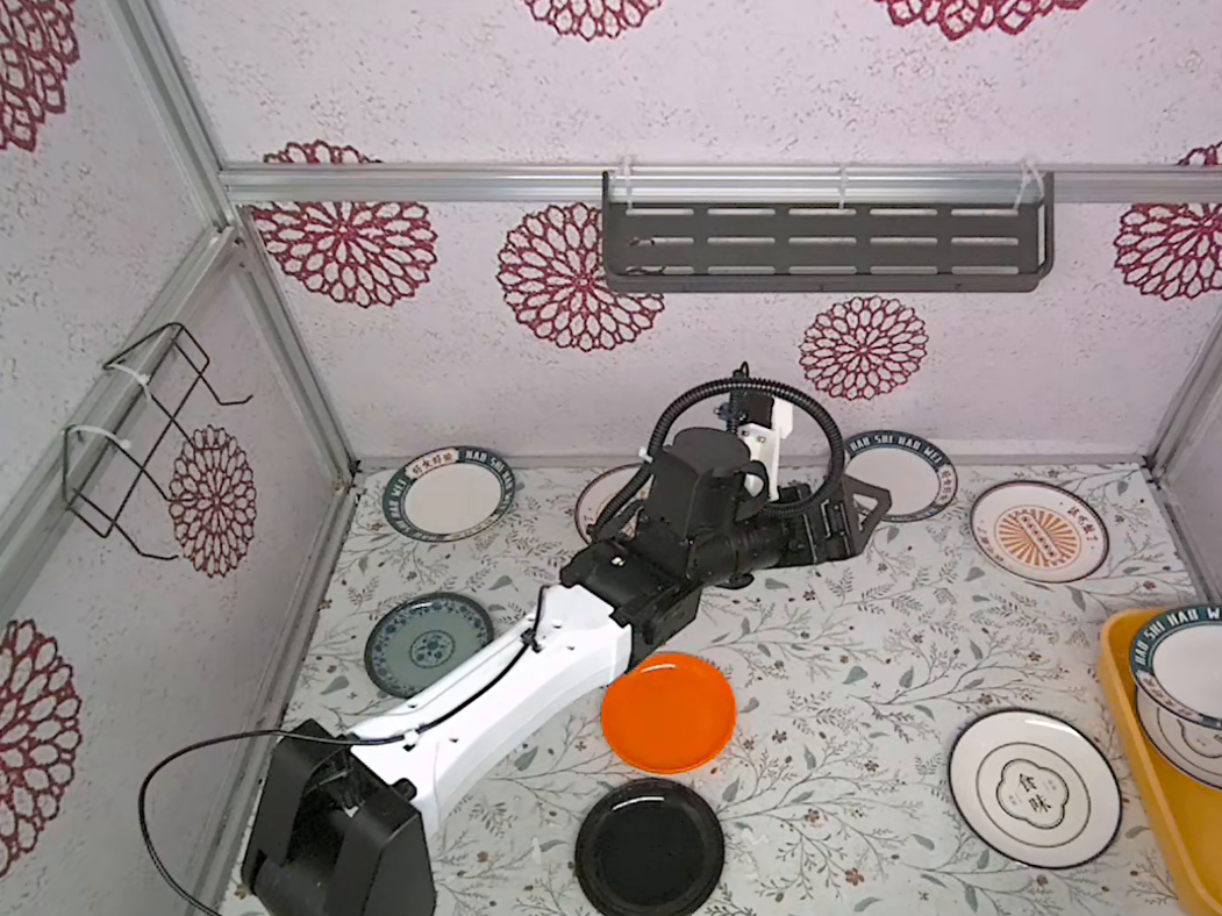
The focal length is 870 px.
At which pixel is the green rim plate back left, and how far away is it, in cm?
(436, 495), 120.6 cm
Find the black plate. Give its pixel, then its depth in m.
(650, 852), 0.876 m
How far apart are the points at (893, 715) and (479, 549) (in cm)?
57.2
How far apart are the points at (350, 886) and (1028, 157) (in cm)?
94.5
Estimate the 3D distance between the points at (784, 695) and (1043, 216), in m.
0.603
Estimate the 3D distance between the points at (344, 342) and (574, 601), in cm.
74.0
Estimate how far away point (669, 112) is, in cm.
91.2
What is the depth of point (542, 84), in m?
0.886
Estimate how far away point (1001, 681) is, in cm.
102.2
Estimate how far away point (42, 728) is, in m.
0.729
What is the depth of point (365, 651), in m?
1.024
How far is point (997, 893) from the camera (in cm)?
86.2
